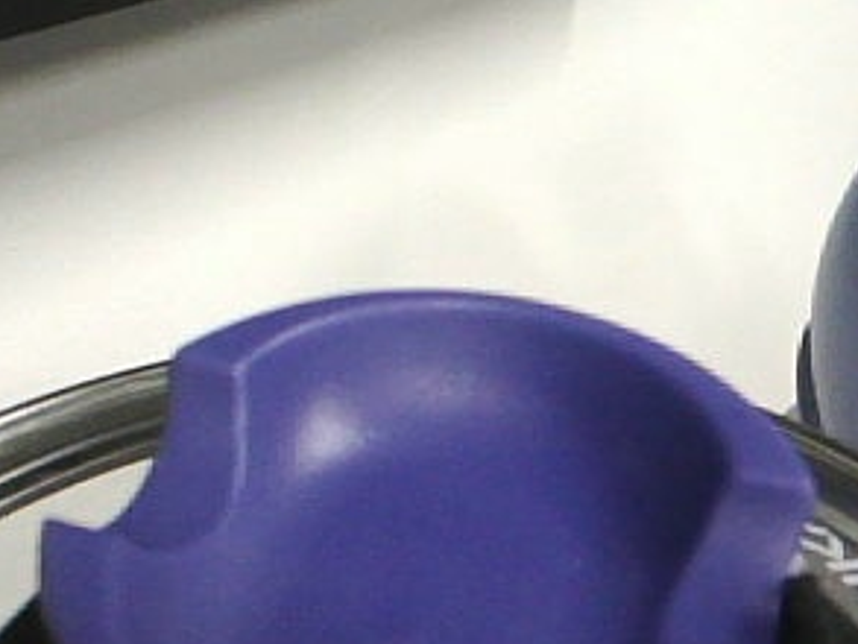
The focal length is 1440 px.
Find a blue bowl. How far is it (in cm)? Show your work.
Location: (429, 601)
Edges: (46, 543), (774, 614)
Apparent size = sqrt((774 - 46)^2 + (614 - 543)^2) = 731 px
True size: about 5.4 cm
Distance from the camera = focal length * true size / apparent size = 1440 * 5.4 / 731 = 10.6 cm
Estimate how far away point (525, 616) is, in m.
0.112
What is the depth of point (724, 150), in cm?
61.1
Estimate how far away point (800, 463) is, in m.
0.116
